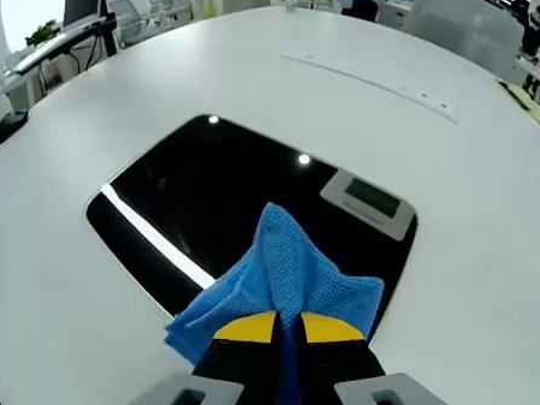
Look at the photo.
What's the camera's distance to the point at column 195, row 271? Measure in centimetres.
~15 cm

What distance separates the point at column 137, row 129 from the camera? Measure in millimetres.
~258 mm

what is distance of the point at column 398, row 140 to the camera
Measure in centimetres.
~24 cm

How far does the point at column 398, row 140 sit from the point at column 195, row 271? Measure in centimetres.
~23 cm

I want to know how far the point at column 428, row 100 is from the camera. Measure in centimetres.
~31 cm

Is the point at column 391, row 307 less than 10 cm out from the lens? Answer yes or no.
No

